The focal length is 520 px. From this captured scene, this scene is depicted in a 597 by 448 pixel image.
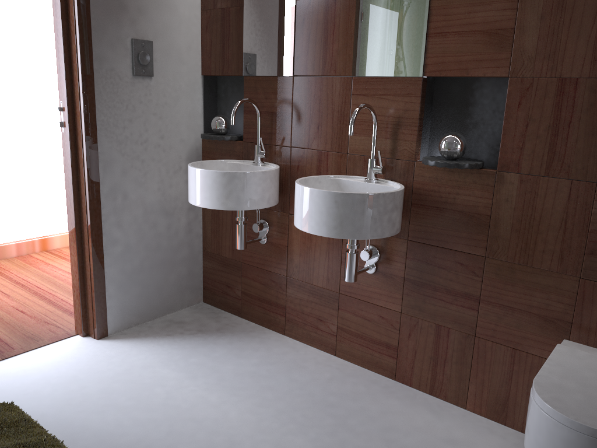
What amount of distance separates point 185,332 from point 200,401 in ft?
2.06

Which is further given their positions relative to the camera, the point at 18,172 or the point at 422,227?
the point at 18,172

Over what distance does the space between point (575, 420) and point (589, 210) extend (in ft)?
2.30

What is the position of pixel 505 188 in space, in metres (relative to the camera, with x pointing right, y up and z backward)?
(0.73, 0.13, -1.82)

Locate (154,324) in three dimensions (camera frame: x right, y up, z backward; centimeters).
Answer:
(-75, -53, -270)

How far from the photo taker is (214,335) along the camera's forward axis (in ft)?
8.54

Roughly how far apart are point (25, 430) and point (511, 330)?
5.14ft

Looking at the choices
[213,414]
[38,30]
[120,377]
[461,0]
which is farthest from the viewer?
[38,30]

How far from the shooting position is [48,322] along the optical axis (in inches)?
105

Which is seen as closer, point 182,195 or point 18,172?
point 182,195

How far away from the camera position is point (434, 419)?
1.98 meters

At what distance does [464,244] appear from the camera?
1.94m

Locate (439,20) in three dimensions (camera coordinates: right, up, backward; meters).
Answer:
(0.51, 0.74, -1.87)

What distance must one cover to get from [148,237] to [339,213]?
123 centimetres

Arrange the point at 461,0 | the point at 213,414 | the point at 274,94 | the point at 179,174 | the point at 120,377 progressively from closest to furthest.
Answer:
the point at 461,0, the point at 213,414, the point at 120,377, the point at 274,94, the point at 179,174

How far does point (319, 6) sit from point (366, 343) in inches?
58.1

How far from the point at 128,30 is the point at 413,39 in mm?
1284

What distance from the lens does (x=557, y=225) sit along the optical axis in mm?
1729

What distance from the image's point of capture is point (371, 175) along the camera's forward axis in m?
2.08

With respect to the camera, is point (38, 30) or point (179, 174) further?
point (38, 30)

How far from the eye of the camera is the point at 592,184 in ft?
5.39

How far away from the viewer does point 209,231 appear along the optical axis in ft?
9.41

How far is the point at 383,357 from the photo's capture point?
2261mm
